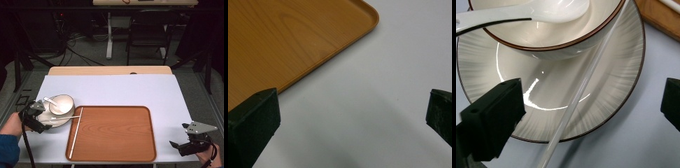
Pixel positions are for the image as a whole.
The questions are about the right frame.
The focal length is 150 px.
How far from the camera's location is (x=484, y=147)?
0.215ft

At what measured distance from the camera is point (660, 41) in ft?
0.50

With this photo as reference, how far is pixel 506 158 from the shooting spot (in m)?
0.17

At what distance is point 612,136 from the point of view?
15.1 cm

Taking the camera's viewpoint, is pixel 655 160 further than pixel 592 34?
Yes

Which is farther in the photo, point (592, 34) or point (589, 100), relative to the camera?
point (589, 100)

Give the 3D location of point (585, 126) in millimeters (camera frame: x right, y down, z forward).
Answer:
(16, 37, 133)

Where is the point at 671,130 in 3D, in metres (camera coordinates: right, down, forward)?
(0.103, 0.046, 0.141)

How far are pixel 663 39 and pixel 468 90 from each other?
0.20 metres

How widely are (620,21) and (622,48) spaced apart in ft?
0.09

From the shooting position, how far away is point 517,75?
17.2cm

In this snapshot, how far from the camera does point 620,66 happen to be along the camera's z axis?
145 millimetres

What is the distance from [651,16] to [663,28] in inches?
0.77

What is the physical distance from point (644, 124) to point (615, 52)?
0.257 feet

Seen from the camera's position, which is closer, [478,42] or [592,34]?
[592,34]

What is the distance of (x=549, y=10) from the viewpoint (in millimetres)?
141

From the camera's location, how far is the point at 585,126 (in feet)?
0.43
